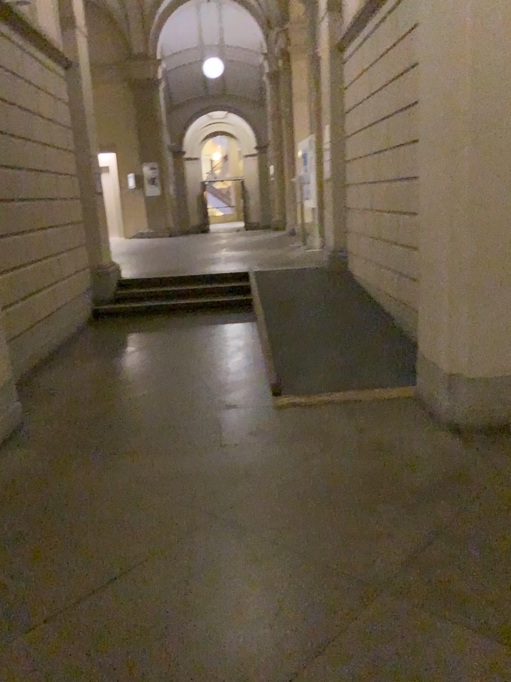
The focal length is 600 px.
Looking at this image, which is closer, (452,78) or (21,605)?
(21,605)

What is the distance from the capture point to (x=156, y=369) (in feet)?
16.4

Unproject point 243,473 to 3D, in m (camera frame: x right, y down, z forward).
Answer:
(-0.06, 0.69, 3.11)

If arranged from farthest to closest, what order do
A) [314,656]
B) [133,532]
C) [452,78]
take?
[452,78], [133,532], [314,656]

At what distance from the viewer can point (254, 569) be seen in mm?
2301

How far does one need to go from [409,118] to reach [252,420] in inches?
105

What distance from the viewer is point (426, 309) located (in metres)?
3.47

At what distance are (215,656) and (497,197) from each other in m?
2.55

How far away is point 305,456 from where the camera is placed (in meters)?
3.26

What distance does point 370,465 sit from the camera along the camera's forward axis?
3101 millimetres

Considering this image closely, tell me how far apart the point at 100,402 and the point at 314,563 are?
8.05ft

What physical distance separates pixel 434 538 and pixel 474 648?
59 centimetres

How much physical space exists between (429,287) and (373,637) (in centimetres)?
207

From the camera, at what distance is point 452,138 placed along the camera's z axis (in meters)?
3.13

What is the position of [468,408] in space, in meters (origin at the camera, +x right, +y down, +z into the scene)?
(1.23, 0.39, 3.45)

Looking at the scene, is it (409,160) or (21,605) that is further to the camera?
(409,160)

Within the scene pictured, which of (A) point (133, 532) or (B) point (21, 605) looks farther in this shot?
(A) point (133, 532)

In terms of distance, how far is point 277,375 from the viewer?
14.4 feet

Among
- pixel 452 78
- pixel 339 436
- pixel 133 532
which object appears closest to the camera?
pixel 133 532

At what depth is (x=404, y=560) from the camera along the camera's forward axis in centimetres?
228

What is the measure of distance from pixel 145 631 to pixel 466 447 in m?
1.98

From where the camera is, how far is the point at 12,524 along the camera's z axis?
2.74 metres

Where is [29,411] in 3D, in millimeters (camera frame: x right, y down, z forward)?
(-1599, 499, 4240)
